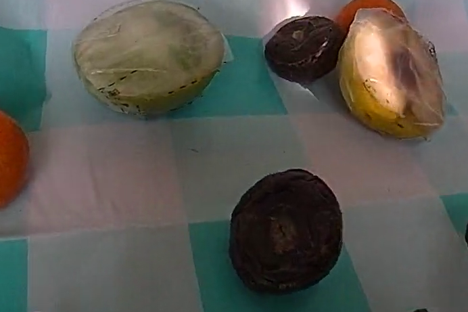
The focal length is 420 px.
Q1. To reach the dark wrinkled fruit @ 285,239 in this image, which way should the wrapped green half fruit @ 149,58 go vertically?
A1. down

Q2. When the dark wrinkled fruit @ 285,239 is moved to the wrapped green half fruit @ 149,58, does it go right or left in the photo?
A2. left

Q3. Is the dark wrinkled fruit @ 285,239 less wide than 2 centimeters? Return a boolean.
A3. false

Q4. Which way across the photo must the wrapped green half fruit @ 149,58 be dragged so that it reaches the wrapped yellow half fruit @ 392,82? Answer right or left.
A4. right

